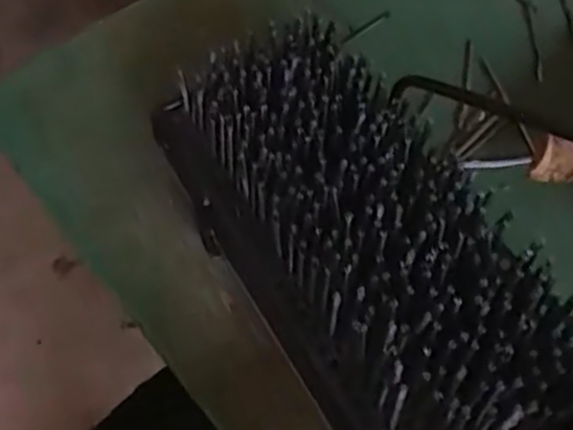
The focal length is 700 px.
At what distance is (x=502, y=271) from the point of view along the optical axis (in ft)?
1.209

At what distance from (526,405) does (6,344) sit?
3.410 feet

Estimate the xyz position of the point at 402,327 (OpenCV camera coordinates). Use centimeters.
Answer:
(5.8, 5.7, 35.8)

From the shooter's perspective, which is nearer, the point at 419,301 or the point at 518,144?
the point at 419,301

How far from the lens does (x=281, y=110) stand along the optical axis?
0.439 meters

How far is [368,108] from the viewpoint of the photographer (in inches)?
17.20

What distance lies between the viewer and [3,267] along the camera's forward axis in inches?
49.37

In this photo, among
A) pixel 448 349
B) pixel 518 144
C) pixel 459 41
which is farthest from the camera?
pixel 459 41

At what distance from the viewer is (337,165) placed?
410 millimetres

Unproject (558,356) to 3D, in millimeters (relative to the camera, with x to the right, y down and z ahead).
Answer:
(131, 68, 343)

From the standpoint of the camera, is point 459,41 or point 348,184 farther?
point 459,41

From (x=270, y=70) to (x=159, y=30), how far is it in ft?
0.867

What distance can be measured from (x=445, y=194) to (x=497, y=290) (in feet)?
0.206

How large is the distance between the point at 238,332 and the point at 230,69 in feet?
0.599

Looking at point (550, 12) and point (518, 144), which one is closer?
point (518, 144)

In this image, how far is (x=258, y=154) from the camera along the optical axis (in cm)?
42.1

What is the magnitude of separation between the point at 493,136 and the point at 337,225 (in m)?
0.237

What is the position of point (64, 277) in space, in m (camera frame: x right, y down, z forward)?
(-0.383, 0.107, 1.217)

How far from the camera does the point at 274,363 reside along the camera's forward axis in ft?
1.569

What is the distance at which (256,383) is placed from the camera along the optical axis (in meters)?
0.478

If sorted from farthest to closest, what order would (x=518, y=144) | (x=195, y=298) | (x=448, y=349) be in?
(x=518, y=144) > (x=195, y=298) > (x=448, y=349)

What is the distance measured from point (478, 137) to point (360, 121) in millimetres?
180

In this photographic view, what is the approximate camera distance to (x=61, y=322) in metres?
1.189
